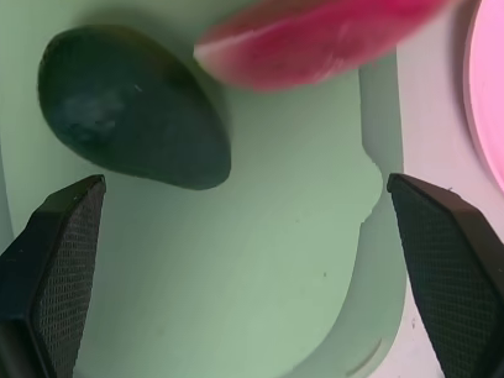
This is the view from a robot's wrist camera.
gripper opening for the avocado:
5.7 centimeters
the red watermelon wedge distance from viewpoint:
18.9 centimeters
length (the avocado):
8.1 centimeters
the avocado z-depth:
19.3 centimeters
3D distance between the red watermelon wedge at (303, 36) and the avocado at (119, 98):
7.6 centimeters
